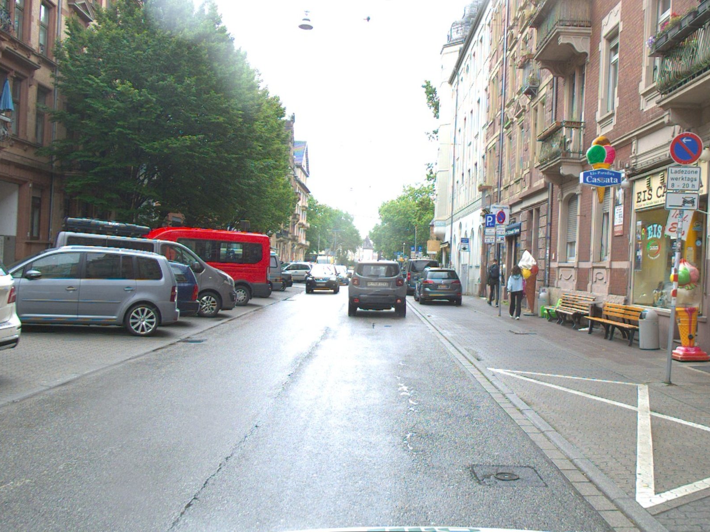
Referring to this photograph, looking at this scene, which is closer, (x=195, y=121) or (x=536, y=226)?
(x=536, y=226)

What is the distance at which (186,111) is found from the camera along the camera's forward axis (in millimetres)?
28157

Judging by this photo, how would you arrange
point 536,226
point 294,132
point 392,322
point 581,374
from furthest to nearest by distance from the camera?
point 294,132 → point 536,226 → point 392,322 → point 581,374

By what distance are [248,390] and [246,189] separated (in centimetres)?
2659

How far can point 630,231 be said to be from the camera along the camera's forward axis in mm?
16183

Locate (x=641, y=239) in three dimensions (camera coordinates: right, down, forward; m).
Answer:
(6.44, -0.58, 15.84)

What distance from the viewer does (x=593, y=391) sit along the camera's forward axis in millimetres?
8816

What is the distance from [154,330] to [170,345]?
3.48 ft

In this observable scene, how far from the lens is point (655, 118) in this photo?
14.6 metres

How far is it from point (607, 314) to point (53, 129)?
82.0 feet

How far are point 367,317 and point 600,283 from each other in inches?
261

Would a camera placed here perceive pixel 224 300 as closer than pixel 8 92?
Yes

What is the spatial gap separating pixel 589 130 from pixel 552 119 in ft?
13.3

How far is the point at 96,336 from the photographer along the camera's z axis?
14.0 m

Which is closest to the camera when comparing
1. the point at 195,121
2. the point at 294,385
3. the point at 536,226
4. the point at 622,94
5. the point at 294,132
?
the point at 294,385

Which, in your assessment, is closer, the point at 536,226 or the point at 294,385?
the point at 294,385

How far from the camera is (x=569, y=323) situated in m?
19.1

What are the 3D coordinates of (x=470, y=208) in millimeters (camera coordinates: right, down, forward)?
(7064, -3341, 43529)

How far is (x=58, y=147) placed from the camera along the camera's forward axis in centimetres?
2853

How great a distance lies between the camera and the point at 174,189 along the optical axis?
3189 centimetres

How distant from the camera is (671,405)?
8.00 meters

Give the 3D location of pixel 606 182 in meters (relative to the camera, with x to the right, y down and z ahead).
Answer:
(5.82, -1.83, 16.32)

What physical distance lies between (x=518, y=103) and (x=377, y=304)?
12.7 metres
